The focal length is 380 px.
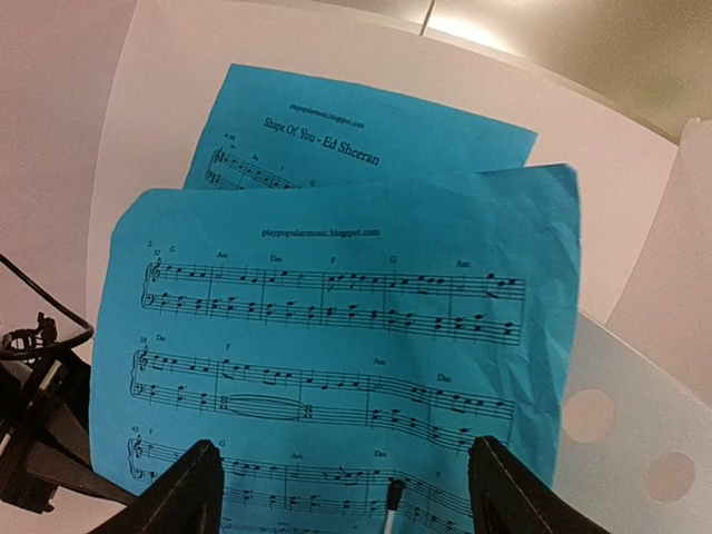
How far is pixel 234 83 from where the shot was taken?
211mm

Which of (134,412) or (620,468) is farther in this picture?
(134,412)

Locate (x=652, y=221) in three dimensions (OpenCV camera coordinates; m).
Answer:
(0.516, -0.078, 0.505)

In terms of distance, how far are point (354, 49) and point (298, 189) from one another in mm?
520

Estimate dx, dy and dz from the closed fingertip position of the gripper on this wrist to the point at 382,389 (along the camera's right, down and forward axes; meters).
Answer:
(0.014, -0.002, 0.057)

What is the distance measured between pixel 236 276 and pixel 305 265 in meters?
0.032

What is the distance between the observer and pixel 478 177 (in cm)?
13.9

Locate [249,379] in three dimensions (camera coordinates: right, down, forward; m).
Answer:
(-0.041, 0.047, 0.152)

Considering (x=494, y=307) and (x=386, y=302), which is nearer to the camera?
(x=494, y=307)

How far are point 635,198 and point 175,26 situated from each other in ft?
3.091

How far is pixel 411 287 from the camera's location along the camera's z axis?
15.2cm

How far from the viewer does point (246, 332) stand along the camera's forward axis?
0.159 meters

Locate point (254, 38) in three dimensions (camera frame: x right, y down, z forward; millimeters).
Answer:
(-175, -428, 613)

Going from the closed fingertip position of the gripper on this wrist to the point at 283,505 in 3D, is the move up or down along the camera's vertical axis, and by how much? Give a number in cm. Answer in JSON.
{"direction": "down", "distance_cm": 4.9}

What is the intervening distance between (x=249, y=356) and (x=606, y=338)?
0.148 metres

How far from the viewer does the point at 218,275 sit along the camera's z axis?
0.551ft

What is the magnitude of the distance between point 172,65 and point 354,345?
0.776m

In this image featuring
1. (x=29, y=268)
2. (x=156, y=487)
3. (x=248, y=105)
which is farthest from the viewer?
(x=29, y=268)

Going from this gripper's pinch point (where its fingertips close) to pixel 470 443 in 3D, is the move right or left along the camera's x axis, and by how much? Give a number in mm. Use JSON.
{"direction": "right", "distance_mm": 46}

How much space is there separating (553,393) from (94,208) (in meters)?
1.026

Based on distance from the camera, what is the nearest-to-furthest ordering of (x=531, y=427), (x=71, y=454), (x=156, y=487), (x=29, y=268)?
(x=156, y=487)
(x=531, y=427)
(x=71, y=454)
(x=29, y=268)

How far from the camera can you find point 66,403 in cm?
15.6

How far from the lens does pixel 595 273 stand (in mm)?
555

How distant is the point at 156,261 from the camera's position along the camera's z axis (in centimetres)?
17.0

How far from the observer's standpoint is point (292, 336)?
0.159 metres

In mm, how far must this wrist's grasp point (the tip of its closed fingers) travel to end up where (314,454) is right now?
59

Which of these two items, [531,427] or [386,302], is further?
[386,302]
